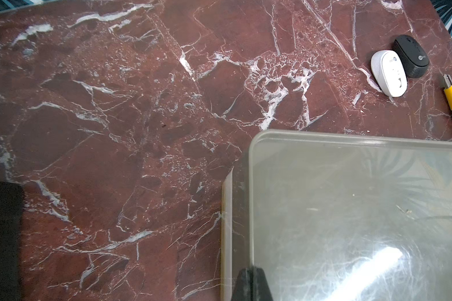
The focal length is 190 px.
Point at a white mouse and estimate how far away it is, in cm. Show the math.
Pixel: (386, 64)
Endpoints: (381, 50), (396, 96)
Span in pixels = √((396 - 381)² + (96 - 50)²) = 48 px
True span ≈ 9.4 cm
Distance from the camera = focal length · true span / span in pixels = 190 · 9.4 / 48 = 37.2 cm
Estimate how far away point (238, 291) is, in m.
0.077
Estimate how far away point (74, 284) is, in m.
0.252
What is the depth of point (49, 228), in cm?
25.5
